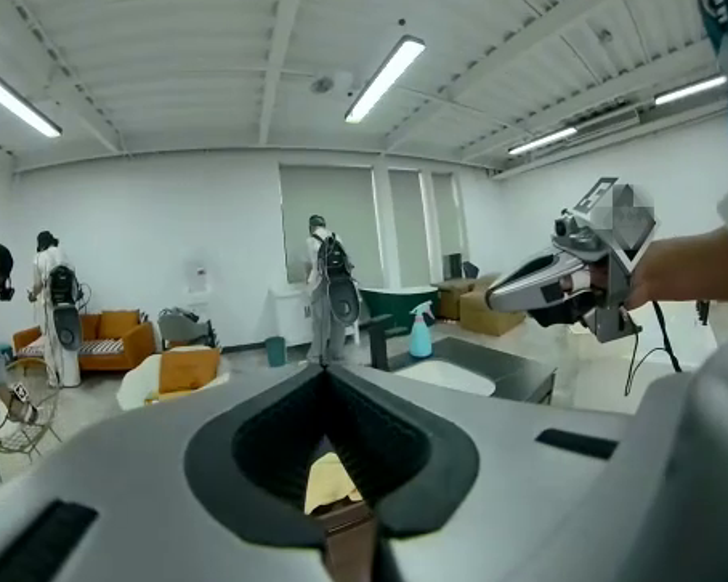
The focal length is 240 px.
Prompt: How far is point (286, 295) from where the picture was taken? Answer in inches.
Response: 107.6 in or so.

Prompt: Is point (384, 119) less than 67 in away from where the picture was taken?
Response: No

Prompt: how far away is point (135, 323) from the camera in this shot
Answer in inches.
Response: It's 87.5 in away.

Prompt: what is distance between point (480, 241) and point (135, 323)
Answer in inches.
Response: 239.4 in

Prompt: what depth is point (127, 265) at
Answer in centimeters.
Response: Point (127, 265) sits about 222.1 cm away.

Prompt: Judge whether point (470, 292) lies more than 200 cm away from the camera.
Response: Yes

